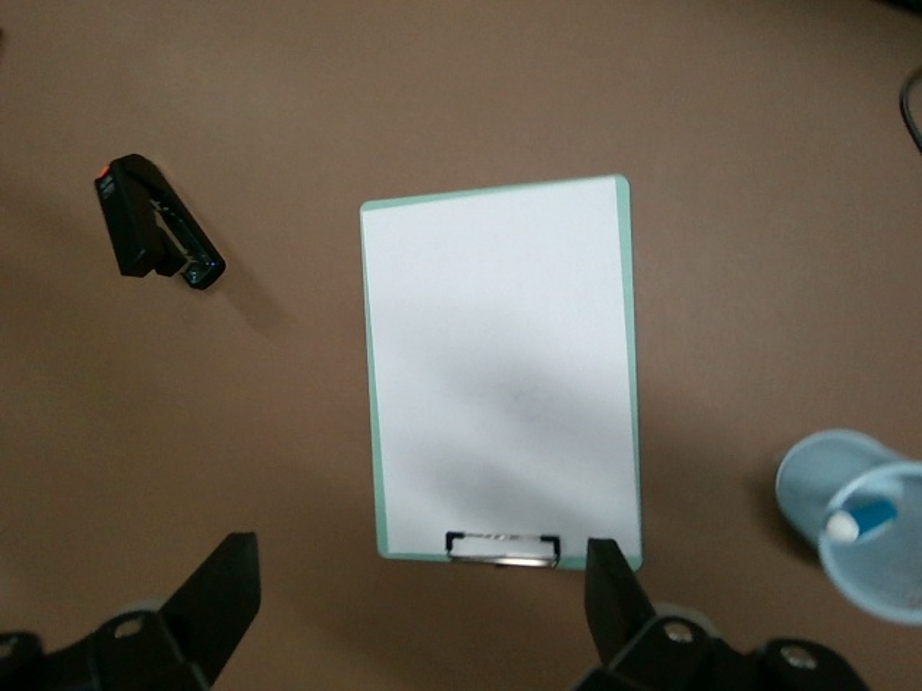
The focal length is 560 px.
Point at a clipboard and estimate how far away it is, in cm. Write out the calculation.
Position in the image: (500, 287)
Edges: (494, 190), (510, 563)
Apparent span = sqrt((510 - 494)**2 + (563 - 190)**2) = 373 px
Real span ~ 30.5 cm
Distance = focal length * real span / apparent span = 560 * 30.5 / 373 = 45.8 cm
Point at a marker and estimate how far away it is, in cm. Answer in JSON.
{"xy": [850, 524], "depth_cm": 30.0}
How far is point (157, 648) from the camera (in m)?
0.101
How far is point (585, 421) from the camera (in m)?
0.441
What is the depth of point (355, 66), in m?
0.478
